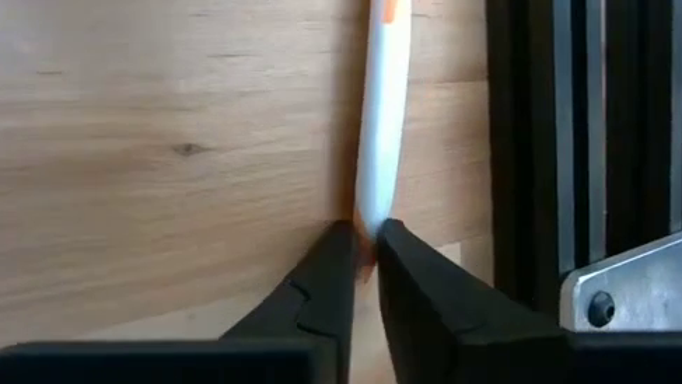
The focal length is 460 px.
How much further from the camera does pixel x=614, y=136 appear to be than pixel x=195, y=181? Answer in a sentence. The range offset of pixel x=614, y=136 beyond pixel x=195, y=181 is 65 millimetres.
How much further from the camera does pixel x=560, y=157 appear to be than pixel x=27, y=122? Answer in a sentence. The range offset of pixel x=560, y=157 beyond pixel x=27, y=122 is 41 millimetres.
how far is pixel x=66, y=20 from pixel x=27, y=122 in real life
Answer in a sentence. The distance of pixel x=27, y=122 from pixel x=66, y=20 is about 19 millimetres.
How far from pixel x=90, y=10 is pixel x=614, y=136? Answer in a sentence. The distance from pixel x=614, y=136 to pixel x=90, y=10 is 156 millimetres.
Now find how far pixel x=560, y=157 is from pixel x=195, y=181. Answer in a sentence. In the real scene, pixel x=195, y=181 and pixel x=560, y=157 are separated by 88 millimetres, point to point.
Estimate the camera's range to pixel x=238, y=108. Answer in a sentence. Pixel x=238, y=108 is at a depth of 91 millimetres.
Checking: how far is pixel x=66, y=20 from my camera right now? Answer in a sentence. Pixel x=66, y=20 has a depth from the camera of 74 millimetres.
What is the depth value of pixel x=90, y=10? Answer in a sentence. Pixel x=90, y=10 sits 76 millimetres from the camera.
